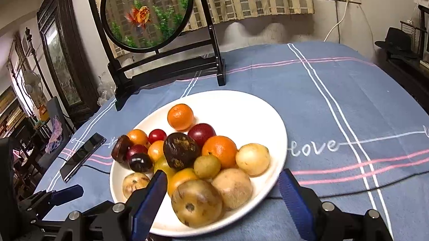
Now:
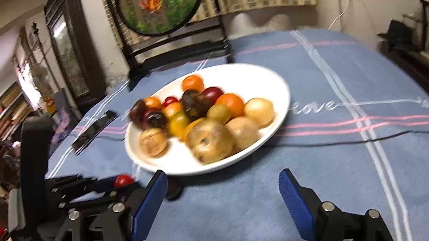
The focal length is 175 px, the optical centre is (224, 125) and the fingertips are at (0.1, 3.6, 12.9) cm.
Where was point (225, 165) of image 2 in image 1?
[213, 229]
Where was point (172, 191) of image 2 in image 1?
out of view
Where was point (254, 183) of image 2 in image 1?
out of view
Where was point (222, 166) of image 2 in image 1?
[210, 230]
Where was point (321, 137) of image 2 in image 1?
[321, 187]
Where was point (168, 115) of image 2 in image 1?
[153, 157]
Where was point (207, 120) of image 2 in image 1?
[193, 180]
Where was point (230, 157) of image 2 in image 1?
[219, 222]
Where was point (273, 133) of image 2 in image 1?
[267, 191]
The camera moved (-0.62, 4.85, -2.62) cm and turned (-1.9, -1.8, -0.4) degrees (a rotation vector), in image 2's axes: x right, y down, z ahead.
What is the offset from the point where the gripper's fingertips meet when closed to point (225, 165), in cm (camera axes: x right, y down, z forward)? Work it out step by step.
Same point in image 1: (213, 229)
Lens distortion: too large to triangulate
Depth by eye ≈ 16.2 cm
Right of the camera = (x − centre x) × depth / focal length = (225 − 224) × 16.2 / 175 = 0.1 cm
Down from the camera = (y − centre y) × depth / focal length = (165 − 125) × 16.2 / 175 = 3.7 cm
Offset = (right, down, depth) − fingertips = (0.1, 3.7, 16.2) − (0.1, 3.6, 12.9) = (0.0, 0.1, 3.3) cm
Between the fingers? no
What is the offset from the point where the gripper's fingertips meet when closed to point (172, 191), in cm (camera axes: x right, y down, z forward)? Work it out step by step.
Same point in image 1: out of view, so can't triangulate
Depth by eye ≈ 16.9 cm
Right of the camera ≈ -5.5 cm
Down from the camera ≈ 6.9 cm
Offset = (right, down, depth) − fingertips = (-5.5, 6.9, 16.9) − (0.1, 3.6, 12.9) = (-5.6, 3.3, 4.0) cm
Between the fingers? no
